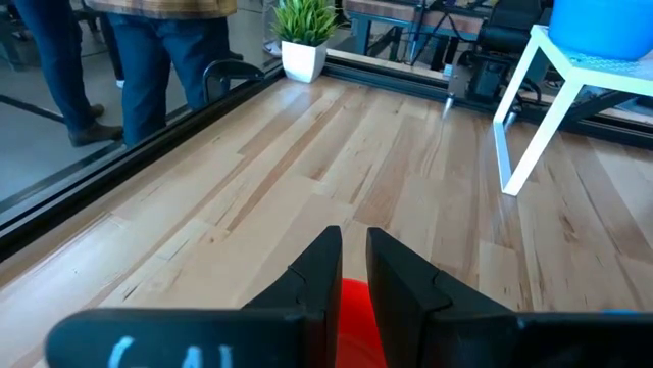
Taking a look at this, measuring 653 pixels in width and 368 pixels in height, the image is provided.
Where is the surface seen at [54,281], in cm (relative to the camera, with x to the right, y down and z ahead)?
(-21.3, 7.3, 25.3)

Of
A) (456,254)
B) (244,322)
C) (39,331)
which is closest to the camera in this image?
(244,322)

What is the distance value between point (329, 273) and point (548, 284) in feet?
1.00

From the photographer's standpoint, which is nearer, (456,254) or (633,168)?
(456,254)

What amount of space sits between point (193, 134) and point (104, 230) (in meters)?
0.18

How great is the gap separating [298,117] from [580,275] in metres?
0.40

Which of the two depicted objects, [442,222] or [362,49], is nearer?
[442,222]

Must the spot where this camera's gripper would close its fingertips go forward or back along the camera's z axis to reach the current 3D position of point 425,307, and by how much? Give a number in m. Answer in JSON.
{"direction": "back", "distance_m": 0.049}

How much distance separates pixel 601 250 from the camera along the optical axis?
0.34m

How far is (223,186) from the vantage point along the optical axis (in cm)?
36.5

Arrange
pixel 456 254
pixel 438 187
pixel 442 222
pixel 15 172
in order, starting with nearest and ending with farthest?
pixel 456 254
pixel 442 222
pixel 438 187
pixel 15 172

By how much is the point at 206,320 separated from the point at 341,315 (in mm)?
209

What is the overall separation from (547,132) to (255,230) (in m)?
0.32

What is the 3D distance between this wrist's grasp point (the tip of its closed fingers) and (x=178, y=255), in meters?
0.23

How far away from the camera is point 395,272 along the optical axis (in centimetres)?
7.5

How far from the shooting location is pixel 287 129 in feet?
1.58

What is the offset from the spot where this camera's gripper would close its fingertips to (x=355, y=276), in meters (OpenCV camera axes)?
(0.013, 0.057, 0.174)

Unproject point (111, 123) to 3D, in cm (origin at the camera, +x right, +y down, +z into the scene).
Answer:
(-132.3, -39.3, 199.5)

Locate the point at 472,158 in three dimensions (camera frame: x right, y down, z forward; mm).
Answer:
(206, -41, 471)

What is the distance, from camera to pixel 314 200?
361mm

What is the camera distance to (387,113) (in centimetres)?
56.4

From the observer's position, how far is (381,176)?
40.9 centimetres

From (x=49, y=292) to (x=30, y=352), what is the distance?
0.05 metres

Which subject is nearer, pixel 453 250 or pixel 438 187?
pixel 453 250

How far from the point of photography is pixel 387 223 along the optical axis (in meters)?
0.34

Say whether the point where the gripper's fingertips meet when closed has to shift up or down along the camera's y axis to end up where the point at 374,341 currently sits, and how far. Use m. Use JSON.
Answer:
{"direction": "down", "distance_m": 0.087}

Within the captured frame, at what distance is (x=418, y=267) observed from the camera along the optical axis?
7.6 centimetres
